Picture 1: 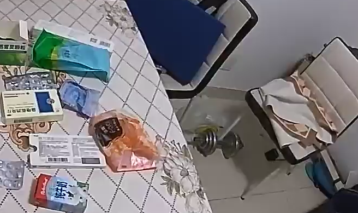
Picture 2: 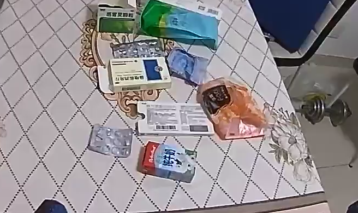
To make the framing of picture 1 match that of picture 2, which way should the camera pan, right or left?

Left.

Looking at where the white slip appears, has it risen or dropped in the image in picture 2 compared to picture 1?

Risen.

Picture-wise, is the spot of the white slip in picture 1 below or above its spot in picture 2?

Below.

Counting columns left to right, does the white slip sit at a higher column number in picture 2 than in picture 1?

Yes.

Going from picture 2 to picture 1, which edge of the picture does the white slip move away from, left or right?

Right.

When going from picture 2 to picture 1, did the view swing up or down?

Up.

